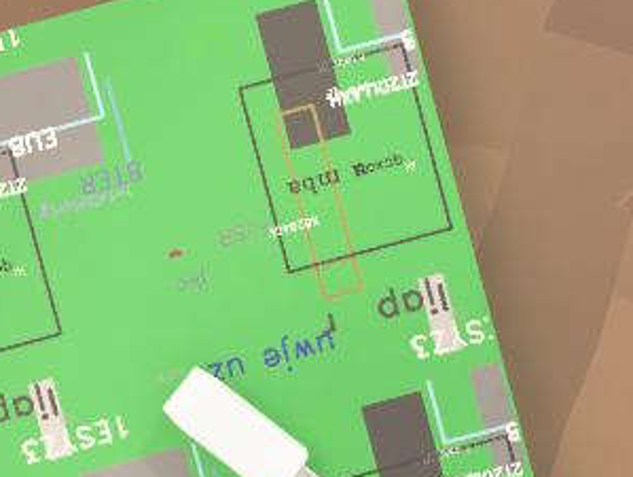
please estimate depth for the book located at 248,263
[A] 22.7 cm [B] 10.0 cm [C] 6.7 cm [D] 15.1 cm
A
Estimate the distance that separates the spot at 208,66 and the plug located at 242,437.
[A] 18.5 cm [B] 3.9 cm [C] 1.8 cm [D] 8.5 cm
D
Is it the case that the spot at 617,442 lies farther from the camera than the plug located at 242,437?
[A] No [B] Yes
B
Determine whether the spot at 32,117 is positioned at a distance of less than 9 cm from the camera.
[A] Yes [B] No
B
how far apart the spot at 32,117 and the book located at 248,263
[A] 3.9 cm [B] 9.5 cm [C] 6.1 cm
C
